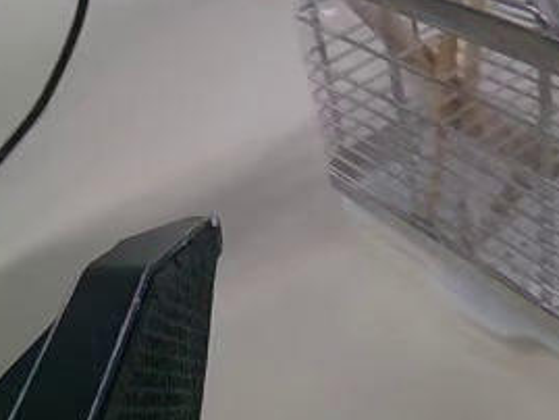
Q1. Tell me if point column 67, row 362 is farther away than point column 356, row 127. Write 1 for yes and 0 for no.
A1. 0

Q2. Is it point column 127, row 387 or point column 427, row 258 that's farther from the camera?
A2. Point column 427, row 258

Q3. Pick the farther one: point column 518, row 65 or point column 254, row 188.
A3. Point column 254, row 188

Q4. Tell me the distance from the viewpoint to point column 331, row 277.
A4. 36.8 centimetres

Q5. How far is point column 356, row 127 from point column 67, row 362?
A5. 31.7 centimetres

Q6. Give me the direct distance from point column 518, row 65 to point column 127, row 387.
A6. 20.7 centimetres

Q7. How far do you reckon point column 427, row 258 is from point column 331, row 277?
A7. 4.3 centimetres

